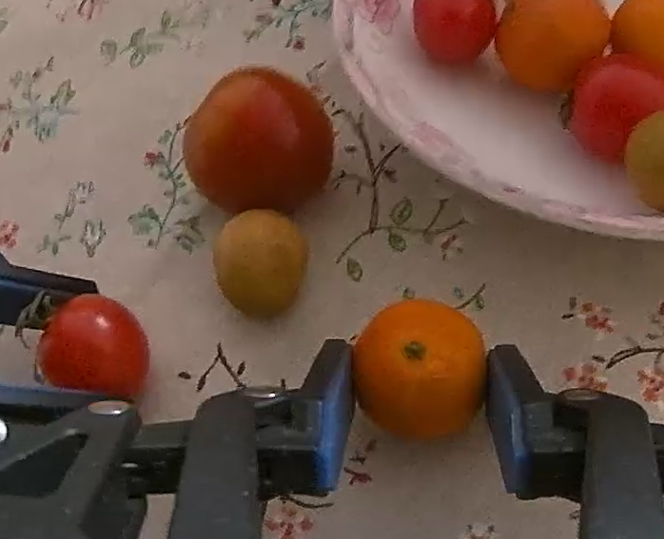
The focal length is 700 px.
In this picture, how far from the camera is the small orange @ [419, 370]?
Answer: Roughly 13.8 centimetres.
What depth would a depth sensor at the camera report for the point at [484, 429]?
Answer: Roughly 17.0 centimetres.
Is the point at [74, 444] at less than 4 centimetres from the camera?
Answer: No.
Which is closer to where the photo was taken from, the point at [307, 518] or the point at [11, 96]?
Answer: The point at [307, 518].
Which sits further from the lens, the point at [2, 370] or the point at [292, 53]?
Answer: The point at [292, 53].
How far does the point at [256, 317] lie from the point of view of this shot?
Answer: Roughly 19.7 centimetres.
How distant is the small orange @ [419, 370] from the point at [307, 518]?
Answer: Roughly 5.7 centimetres.
